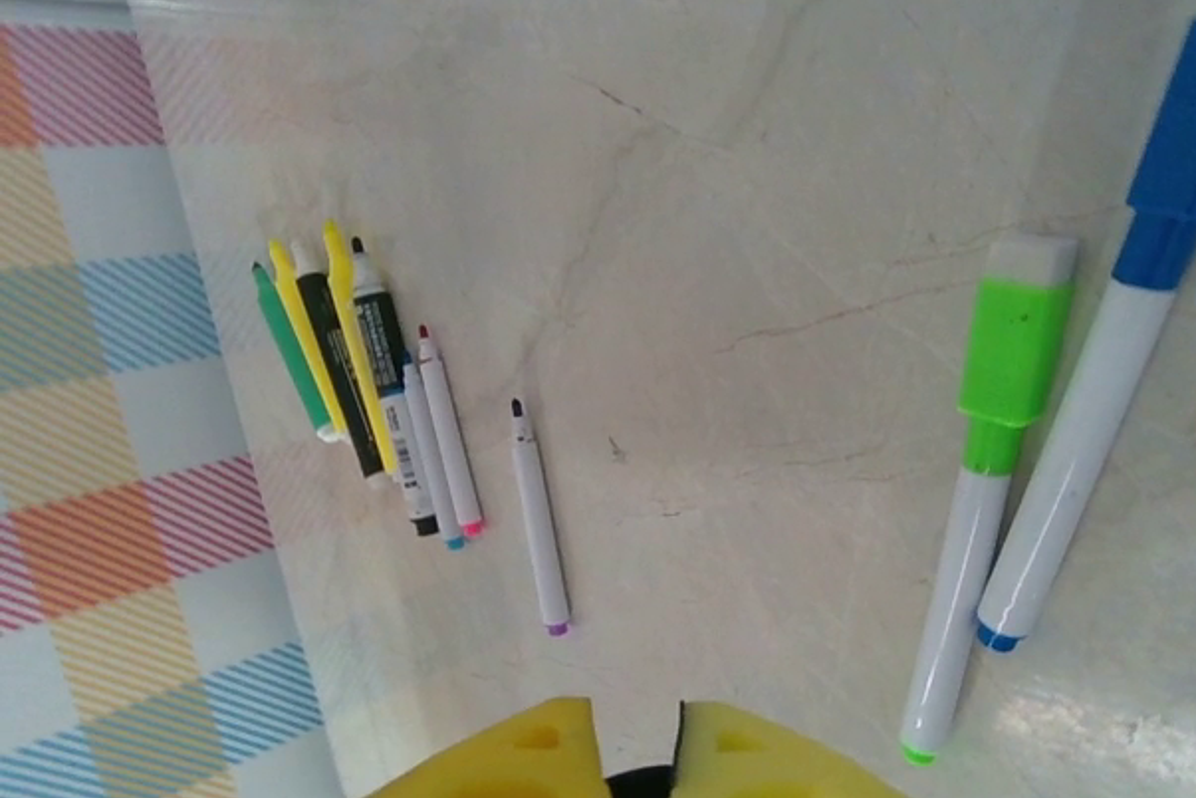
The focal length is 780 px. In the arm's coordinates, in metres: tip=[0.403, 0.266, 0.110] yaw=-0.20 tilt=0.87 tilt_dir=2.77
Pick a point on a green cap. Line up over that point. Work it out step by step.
Green cap: at (1024, 290)
Spot straight below the gripper: (988, 536)
Gap right in the picture ≈ 0.003 m
Gap up in the picture ≈ 0.046 m
Picture right, in the arm's axes = (cos(yaw), sin(yaw)) = (cos(-0.20), sin(-0.20)) = (0.980, -0.199)
Picture up, in the arm's axes = (-sin(yaw), cos(yaw)) = (0.199, 0.980)
Move = gap right × picture right + gap up × picture up = 0.003 × (0.980, -0.199) + 0.046 × (0.199, 0.980) = (0.012, 0.044) m
Target = tip + move = (0.403, 0.266) + (0.012, 0.044) = (0.415, 0.310) m
Length of the move = √(0.012² + 0.044²) = 0.046 m
Already lined up (within 0.02 m)? 0.046 ≥ 0.02, so no
